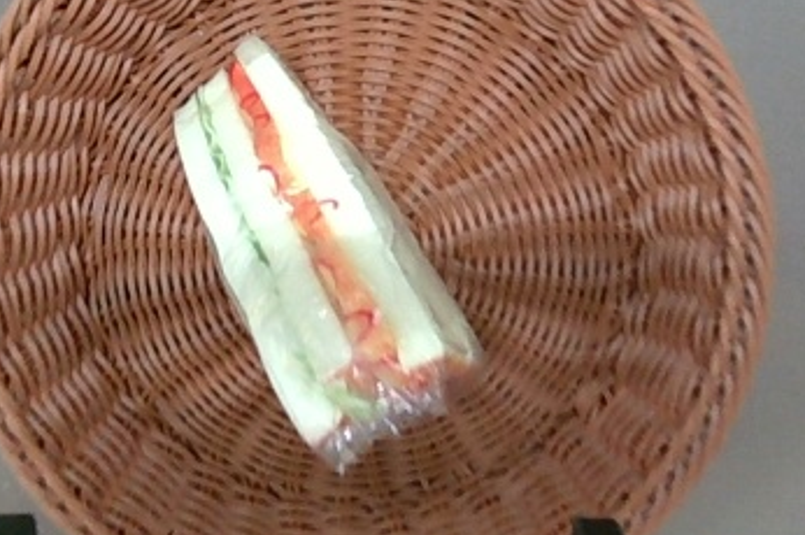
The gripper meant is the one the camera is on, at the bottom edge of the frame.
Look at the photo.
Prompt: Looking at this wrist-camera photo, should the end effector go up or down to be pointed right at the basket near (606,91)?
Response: Up.

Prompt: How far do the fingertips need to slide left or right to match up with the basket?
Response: 9.9 cm right.

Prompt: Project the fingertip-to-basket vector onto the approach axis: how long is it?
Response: 19.2 cm.

